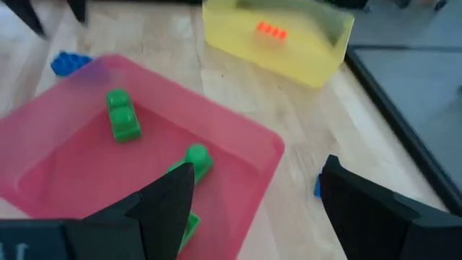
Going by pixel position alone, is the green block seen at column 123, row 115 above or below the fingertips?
above
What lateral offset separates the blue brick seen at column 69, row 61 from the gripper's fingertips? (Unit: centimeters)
left: 24.8 centimeters
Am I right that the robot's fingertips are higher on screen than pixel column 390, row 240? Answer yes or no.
yes
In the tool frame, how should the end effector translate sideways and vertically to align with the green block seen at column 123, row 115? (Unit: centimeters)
left: 14.1 centimeters, down: 2.4 centimeters
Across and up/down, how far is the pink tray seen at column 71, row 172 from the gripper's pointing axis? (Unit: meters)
left: 0.196 meters, down: 0.082 meters
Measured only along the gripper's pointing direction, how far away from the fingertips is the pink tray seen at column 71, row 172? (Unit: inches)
about 5.4 inches
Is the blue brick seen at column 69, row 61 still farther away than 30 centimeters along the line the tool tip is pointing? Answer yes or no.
no
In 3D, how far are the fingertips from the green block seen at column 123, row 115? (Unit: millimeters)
about 222 millimeters
